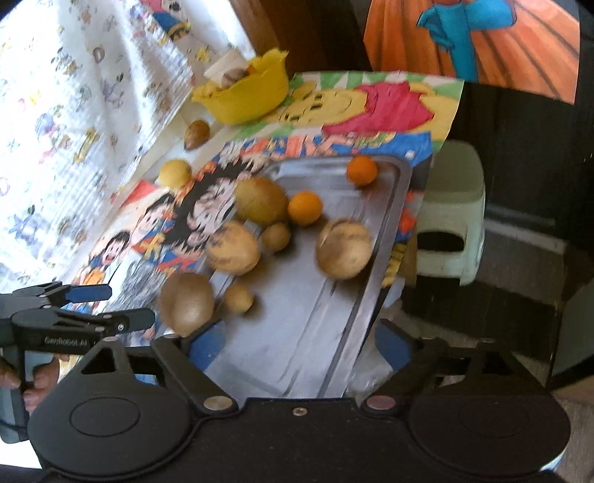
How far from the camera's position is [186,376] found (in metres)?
0.06

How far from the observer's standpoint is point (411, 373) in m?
0.07

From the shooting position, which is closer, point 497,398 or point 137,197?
point 497,398

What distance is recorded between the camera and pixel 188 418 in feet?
0.15

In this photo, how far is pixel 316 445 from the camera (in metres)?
0.04

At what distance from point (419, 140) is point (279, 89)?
1.041 feet

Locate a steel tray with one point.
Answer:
(327, 334)

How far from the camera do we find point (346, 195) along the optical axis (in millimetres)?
290

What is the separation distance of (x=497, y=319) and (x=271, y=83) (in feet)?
2.89

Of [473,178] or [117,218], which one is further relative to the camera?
[473,178]

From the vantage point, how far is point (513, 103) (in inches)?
19.05

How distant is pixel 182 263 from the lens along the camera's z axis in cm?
33.3

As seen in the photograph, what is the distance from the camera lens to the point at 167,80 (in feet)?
1.44

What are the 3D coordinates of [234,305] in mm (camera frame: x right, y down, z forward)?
(-59, 45, 246)

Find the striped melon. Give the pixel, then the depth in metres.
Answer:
[343,248], 0.205 metres

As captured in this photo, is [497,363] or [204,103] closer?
[497,363]

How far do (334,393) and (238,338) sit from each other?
110 mm

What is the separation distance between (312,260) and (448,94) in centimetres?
36.5

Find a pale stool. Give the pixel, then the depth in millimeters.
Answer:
[452,223], 628 millimeters

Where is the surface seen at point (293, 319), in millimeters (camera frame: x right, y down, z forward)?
(-5, 55, 235)
